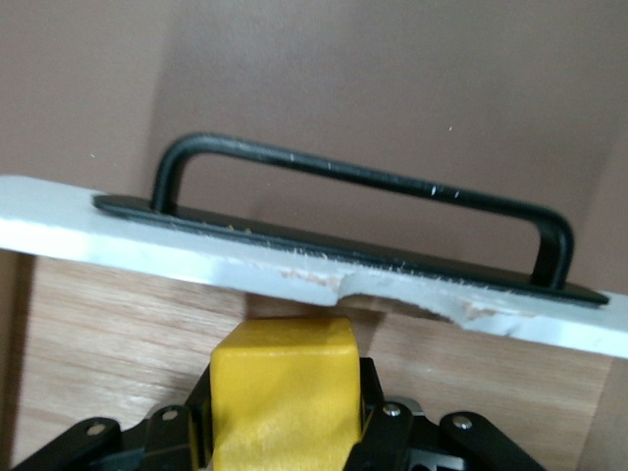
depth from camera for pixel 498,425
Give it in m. The z-distance from the camera to pixel 498,425 is 0.170 m.
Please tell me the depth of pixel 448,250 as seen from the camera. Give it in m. The z-distance from the camera to pixel 448,250 is 0.304 m.
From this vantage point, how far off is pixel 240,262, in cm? From the lens, pixel 240,262 is about 10.1 cm away.
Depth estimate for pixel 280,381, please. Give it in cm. Pixel 280,381 has a depth from the camera of 12.2 cm.
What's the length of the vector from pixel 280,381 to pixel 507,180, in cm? The vector from pixel 280,381 to pixel 507,180 has a length of 25.5 cm.
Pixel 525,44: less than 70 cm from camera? yes
